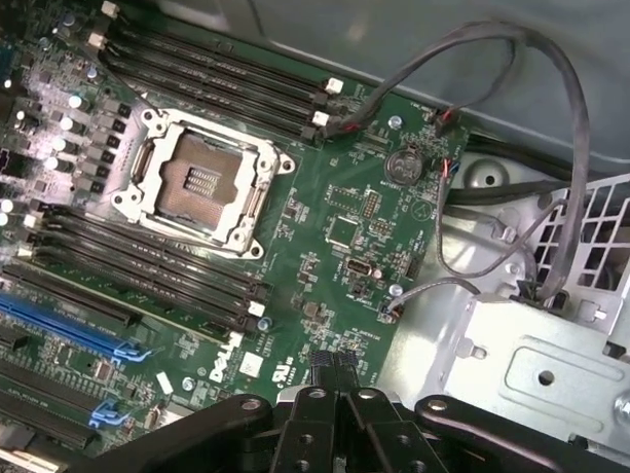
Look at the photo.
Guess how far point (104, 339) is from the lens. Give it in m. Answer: 0.247
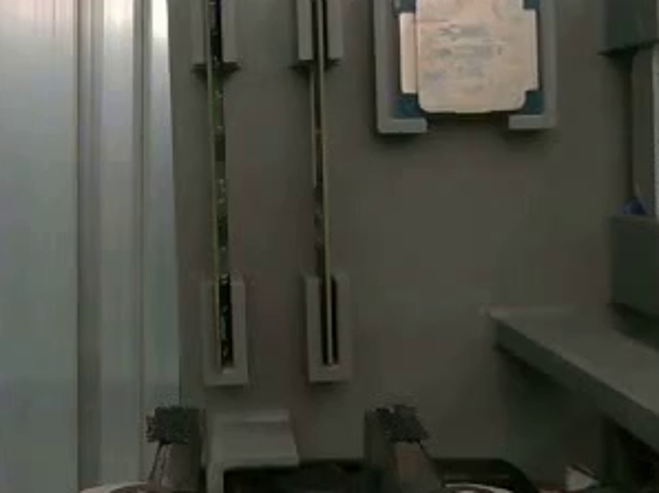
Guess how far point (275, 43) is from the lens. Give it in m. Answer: 0.310
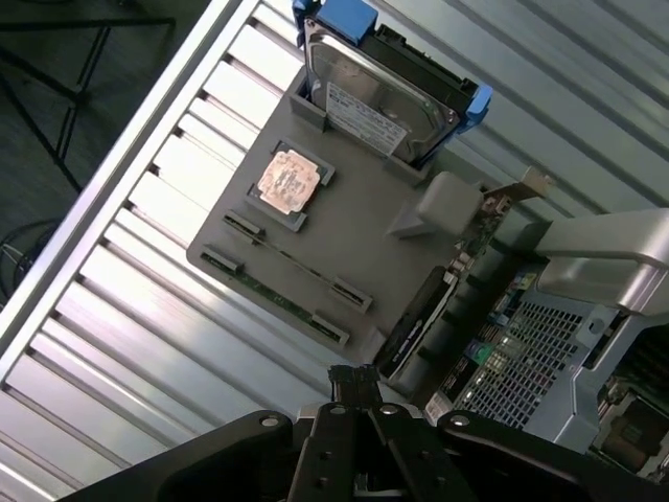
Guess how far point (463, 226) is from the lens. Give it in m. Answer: 0.229
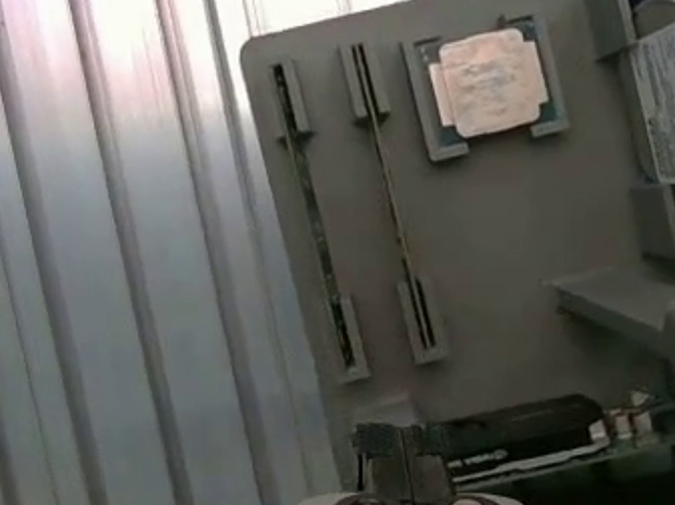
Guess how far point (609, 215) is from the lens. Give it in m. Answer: 0.362
